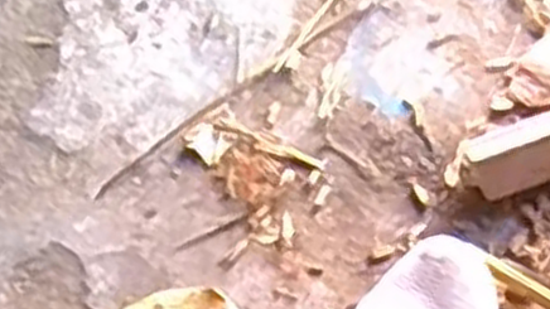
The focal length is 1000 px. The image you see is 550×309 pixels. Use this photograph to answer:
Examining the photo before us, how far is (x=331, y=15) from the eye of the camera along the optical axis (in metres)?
0.894

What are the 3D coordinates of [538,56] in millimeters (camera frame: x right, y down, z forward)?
(226, -85, 858)

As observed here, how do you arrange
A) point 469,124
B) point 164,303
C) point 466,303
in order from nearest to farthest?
point 466,303, point 164,303, point 469,124

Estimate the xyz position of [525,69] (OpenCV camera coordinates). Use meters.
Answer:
(0.214, -0.072, 0.853)

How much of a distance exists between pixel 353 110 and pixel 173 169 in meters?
0.160

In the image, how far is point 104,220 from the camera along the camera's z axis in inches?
32.17

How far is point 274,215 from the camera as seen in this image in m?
0.813

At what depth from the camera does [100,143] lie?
2.778 feet

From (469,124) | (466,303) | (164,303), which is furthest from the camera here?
(469,124)

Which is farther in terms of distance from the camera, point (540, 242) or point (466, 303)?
point (540, 242)

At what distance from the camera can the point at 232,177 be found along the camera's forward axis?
82.7 cm

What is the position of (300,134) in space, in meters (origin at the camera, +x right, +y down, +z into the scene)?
(0.022, -0.017, 0.848)

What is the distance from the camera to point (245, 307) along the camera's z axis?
79.0cm

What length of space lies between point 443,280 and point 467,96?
220 millimetres

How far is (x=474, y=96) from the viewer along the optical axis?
0.852m

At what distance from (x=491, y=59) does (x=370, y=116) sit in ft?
0.388

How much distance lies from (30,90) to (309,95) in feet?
0.770

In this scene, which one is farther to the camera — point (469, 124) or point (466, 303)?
point (469, 124)

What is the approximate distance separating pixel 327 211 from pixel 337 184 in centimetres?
2.5

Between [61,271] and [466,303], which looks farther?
[61,271]

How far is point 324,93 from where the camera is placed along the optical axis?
2.837 feet

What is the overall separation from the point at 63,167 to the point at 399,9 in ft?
1.053

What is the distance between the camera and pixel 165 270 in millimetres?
802
